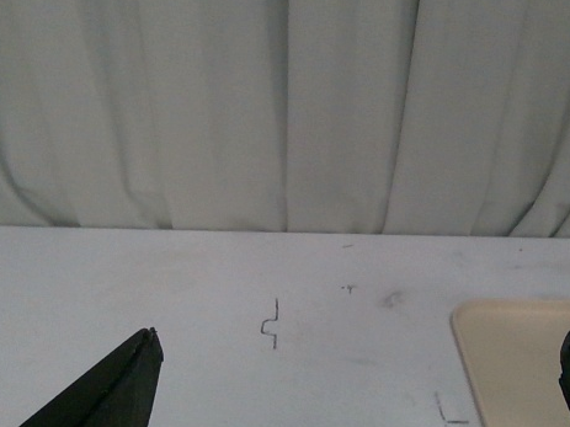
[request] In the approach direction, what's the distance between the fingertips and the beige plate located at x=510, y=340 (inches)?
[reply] 10.5
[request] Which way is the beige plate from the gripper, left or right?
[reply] right
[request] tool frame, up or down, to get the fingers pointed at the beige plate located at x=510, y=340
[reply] down
